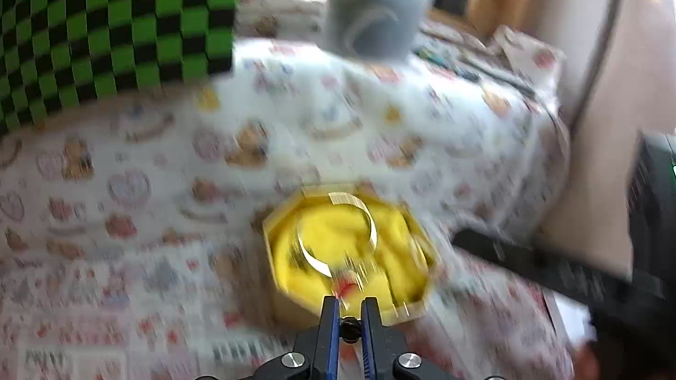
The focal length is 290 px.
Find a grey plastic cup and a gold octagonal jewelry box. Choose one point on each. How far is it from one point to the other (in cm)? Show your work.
Grey plastic cup: at (376, 8), depth ≈ 15.2 cm
Gold octagonal jewelry box: at (297, 305), depth ≈ 16.0 cm
Difference across the image ≈ 20.2 cm
Depth difference = 16.0 − 15.2 = 0.8 cm
Total distance = √(difference across the image² + depth difference²) = √(20.2² + 0.8²) = 20.2 cm
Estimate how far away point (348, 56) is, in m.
0.178
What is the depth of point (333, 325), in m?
0.100
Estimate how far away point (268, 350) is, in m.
0.169
